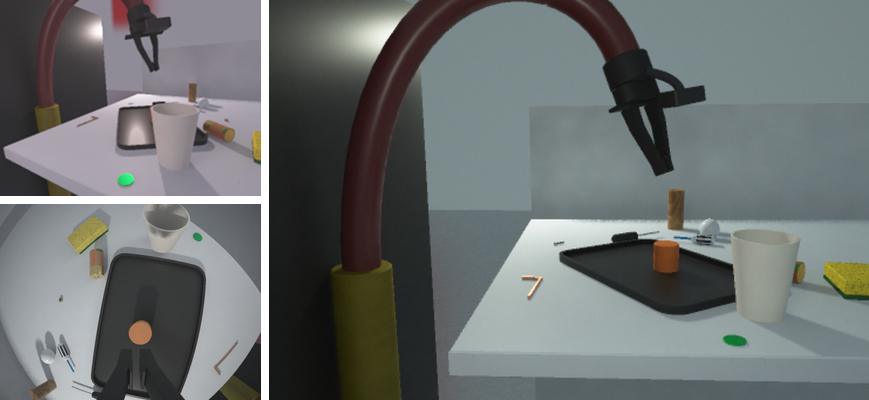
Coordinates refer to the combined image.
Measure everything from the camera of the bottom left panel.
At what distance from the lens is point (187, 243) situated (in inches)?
10.12

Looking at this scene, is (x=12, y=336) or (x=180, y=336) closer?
(x=180, y=336)

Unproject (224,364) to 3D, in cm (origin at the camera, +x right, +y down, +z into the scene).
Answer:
(22.6, 15.1, 21.8)

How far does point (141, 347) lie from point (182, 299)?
13.0cm

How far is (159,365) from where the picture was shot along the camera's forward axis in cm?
23.9

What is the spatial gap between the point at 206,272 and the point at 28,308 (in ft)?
1.647

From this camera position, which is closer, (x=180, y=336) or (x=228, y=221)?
(x=180, y=336)

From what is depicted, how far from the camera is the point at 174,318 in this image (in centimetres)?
24.4

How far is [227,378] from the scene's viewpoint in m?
0.211

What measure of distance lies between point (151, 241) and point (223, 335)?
260 millimetres

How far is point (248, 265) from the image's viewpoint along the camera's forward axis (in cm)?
88.2

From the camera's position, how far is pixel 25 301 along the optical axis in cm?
30.8

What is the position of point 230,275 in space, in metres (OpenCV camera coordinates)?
(0.246, -0.063, 0.236)

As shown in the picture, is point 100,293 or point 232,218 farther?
point 232,218

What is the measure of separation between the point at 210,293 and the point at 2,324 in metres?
0.718

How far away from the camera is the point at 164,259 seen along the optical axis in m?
0.249

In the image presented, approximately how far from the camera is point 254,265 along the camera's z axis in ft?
2.847
